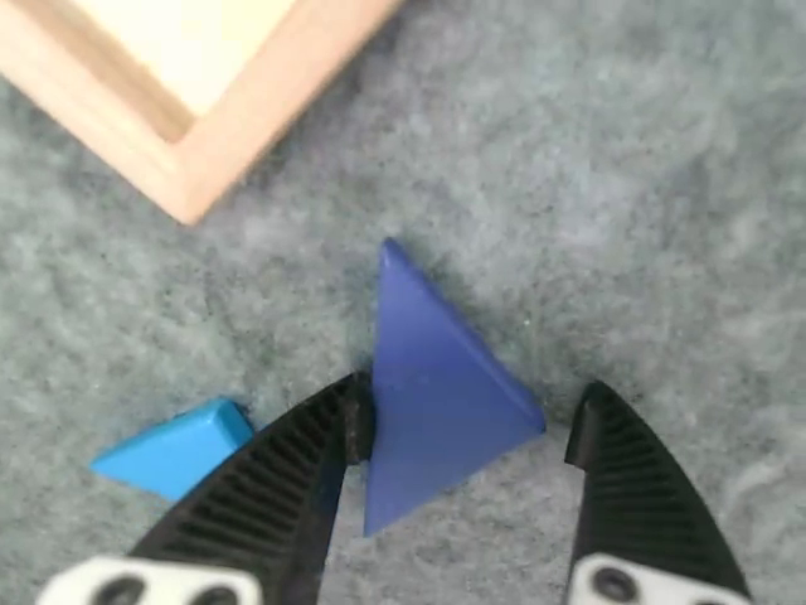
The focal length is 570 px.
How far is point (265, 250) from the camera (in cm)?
10.9
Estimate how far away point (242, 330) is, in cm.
11.6
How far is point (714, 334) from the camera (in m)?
0.115
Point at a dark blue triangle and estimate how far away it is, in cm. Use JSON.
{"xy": [428, 392], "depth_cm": 11.3}
